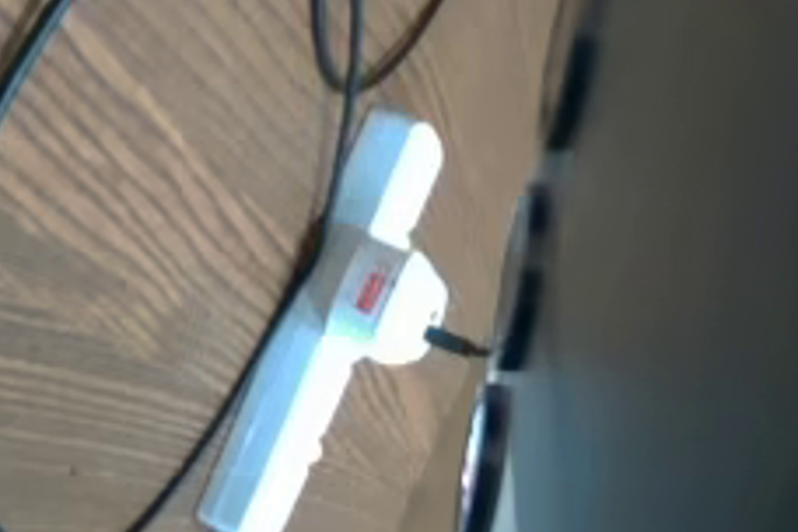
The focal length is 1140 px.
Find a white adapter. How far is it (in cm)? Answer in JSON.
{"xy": [362, 313], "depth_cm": 48.7}
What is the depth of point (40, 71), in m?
0.291
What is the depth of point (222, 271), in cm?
43.7
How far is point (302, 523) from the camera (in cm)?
67.0
